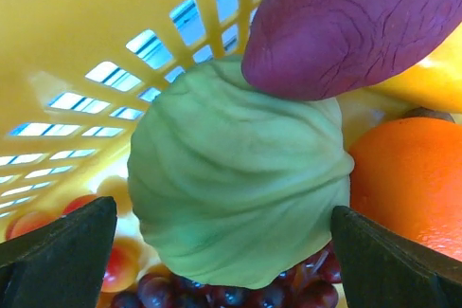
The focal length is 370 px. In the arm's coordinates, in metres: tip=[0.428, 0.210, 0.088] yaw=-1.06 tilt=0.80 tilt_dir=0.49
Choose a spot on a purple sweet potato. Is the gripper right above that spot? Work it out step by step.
Purple sweet potato: pixel (357, 6)
Spot straight below the gripper: (221, 211)
Gap right in the image ~ 0.035 m
Gap up in the image ~ 0.066 m
Image right, in the arm's axes = (cos(yaw), sin(yaw)) = (cos(-1.06), sin(-1.06)) = (0.489, -0.872)
Image up, in the arm's axes = (-sin(yaw), cos(yaw)) = (0.872, 0.489)
Move = gap right * image right + gap up * image up = 0.035 * (0.489, -0.872) + 0.066 * (0.872, 0.489) = (0.075, 0.002) m
New position = tip + move = (0.428, 0.210) + (0.075, 0.002) = (0.503, 0.212) m
Distance to move = sqrt(0.075**2 + 0.002**2) = 0.075 m
Lined up (within 0.02 m)? 0.075 >= 0.02, so no
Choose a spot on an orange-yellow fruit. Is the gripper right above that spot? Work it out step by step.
Orange-yellow fruit: pixel (429, 178)
Spot straight below the gripper: (221, 211)
Gap right in the image ~ 0.075 m
Gap up in the image ~ 0.017 m
Image right, in the arm's axes = (cos(yaw), sin(yaw)) = (cos(-1.06), sin(-1.06)) = (0.489, -0.872)
Image up, in the arm's axes = (-sin(yaw), cos(yaw)) = (0.872, 0.489)
Move = gap right * image right + gap up * image up = 0.075 * (0.489, -0.872) + 0.017 * (0.872, 0.489) = (0.051, -0.057) m
New position = tip + move = (0.428, 0.210) + (0.051, -0.057) = (0.479, 0.153) m
Distance to move = sqrt(0.051**2 + (-0.057)**2) = 0.076 m
Lined up (within 0.02 m)? 0.076 >= 0.02, so no
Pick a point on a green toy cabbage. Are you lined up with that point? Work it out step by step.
Green toy cabbage: pixel (239, 171)
Spot straight below the gripper: (221, 211)
Gap right in the image ~ 0.005 m
Gap up in the image ~ 0.019 m
Image right, in the arm's axes = (cos(yaw), sin(yaw)) = (cos(-1.06), sin(-1.06)) = (0.489, -0.872)
Image up, in the arm's axes = (-sin(yaw), cos(yaw)) = (0.872, 0.489)
Move = gap right * image right + gap up * image up = 0.005 * (0.489, -0.872) + 0.019 * (0.872, 0.489) = (0.019, 0.005) m
New position = tip + move = (0.428, 0.210) + (0.019, 0.005) = (0.447, 0.215) m
Distance to move = sqrt(0.019**2 + 0.005**2) = 0.01965 m
Lined up (within 0.02 m)? 0.01965 < 0.02, so yes
